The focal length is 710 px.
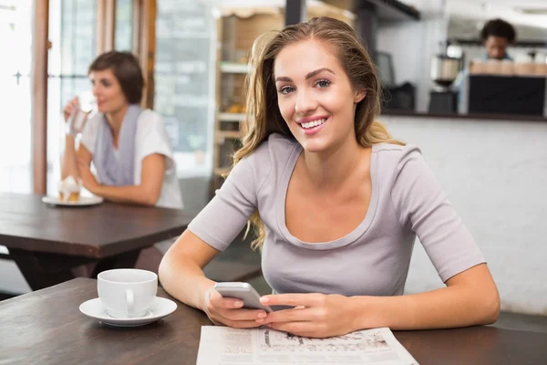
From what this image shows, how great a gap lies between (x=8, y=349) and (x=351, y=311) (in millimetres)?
578

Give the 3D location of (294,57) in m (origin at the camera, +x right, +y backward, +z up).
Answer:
(0.05, -1.59, 0.28)

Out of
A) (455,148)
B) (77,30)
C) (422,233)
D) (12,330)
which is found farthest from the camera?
(77,30)

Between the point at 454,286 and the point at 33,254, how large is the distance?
4.81 ft

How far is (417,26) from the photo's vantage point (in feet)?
27.5

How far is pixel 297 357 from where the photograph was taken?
1.12m

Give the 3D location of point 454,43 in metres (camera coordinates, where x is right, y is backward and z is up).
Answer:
(2.16, -8.48, 1.66)

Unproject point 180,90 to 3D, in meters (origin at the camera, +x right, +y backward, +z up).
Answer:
(-0.85, -6.44, 0.83)

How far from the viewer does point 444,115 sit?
13.8 ft

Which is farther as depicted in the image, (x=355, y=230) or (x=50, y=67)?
(x=50, y=67)

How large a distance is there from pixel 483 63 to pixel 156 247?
324cm

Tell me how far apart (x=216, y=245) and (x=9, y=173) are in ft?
10.7

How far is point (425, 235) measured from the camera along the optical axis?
60.2 inches

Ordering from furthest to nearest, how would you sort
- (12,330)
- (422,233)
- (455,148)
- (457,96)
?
(457,96), (455,148), (422,233), (12,330)

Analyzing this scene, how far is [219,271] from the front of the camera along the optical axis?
2.81 metres

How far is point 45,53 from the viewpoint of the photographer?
4.45 meters

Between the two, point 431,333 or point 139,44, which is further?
point 139,44

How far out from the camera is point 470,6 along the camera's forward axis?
834 centimetres

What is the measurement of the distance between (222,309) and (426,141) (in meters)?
3.17

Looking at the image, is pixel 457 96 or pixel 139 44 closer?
pixel 139 44

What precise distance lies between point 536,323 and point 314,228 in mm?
2759

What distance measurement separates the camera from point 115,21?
5.49 metres

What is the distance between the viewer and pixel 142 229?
229 centimetres
